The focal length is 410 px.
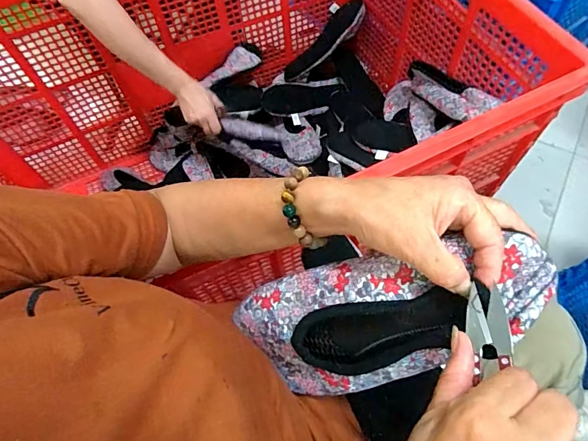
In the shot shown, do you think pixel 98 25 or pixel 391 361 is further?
pixel 98 25

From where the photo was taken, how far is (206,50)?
1.000 metres

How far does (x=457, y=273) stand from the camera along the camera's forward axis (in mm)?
246

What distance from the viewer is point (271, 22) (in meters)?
1.018

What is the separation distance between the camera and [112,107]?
1.025m

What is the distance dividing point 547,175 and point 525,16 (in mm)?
607

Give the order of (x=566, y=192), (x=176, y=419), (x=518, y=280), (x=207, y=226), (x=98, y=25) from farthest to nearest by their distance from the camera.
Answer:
(x=566, y=192), (x=98, y=25), (x=207, y=226), (x=518, y=280), (x=176, y=419)

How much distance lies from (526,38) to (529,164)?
1.894ft

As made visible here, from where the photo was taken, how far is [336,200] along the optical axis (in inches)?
10.66

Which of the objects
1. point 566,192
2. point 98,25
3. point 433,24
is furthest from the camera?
point 566,192

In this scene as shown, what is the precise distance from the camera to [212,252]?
0.367 m

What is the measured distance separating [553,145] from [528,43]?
0.634m

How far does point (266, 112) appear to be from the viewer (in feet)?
3.472

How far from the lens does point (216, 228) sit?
1.126 feet

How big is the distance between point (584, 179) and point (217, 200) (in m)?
1.144

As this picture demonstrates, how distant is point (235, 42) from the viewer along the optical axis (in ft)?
3.331

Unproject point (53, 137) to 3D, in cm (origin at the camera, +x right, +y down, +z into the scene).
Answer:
(-59.6, -20.4, 100.8)

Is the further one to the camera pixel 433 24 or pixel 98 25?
pixel 433 24

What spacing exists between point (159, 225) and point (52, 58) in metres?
0.728

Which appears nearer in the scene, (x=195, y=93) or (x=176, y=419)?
(x=176, y=419)

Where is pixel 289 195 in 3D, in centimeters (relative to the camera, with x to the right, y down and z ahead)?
(-0.3, -1.8, 29.2)

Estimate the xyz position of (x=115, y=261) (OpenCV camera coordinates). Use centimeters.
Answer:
(-13.3, 3.0, 30.3)

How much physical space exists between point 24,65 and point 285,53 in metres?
0.610
